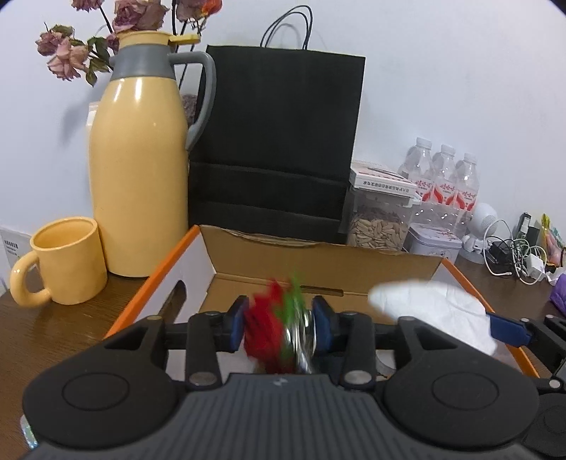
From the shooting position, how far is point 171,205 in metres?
0.31

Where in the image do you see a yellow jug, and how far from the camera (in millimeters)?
(138,177), 264 millimeters

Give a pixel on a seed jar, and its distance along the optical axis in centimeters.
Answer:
(379, 223), 40.4 centimeters

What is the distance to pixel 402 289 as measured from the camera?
19.2 centimetres

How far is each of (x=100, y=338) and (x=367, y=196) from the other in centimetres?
39.2

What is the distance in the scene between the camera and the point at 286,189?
16.02 inches

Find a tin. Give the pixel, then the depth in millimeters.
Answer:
(435, 244), 406 millimeters

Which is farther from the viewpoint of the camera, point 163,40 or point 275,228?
point 275,228

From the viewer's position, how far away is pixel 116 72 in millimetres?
227

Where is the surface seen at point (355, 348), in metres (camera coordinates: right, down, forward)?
(0.023, 0.035, 0.075)

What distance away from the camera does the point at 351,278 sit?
330 millimetres

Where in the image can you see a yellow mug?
(67,262)

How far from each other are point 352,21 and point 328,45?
0.08 meters

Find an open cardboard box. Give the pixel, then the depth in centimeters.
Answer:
(318, 262), 32.2 centimeters

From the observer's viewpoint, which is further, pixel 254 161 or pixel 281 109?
pixel 254 161

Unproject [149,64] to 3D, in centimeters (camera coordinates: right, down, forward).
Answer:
(-15.4, -20.0, 23.2)

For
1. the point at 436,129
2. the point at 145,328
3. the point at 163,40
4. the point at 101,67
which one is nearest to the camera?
the point at 145,328

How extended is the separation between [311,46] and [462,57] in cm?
34.3

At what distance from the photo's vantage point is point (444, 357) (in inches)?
2.39

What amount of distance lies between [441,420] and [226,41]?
57.2 cm

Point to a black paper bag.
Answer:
(276, 142)

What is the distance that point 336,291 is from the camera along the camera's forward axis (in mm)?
337

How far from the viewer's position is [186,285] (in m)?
0.25
